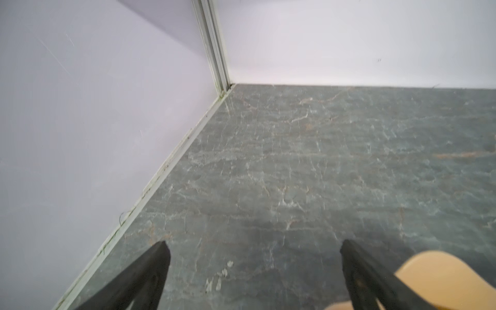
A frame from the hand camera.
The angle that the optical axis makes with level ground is 45°.
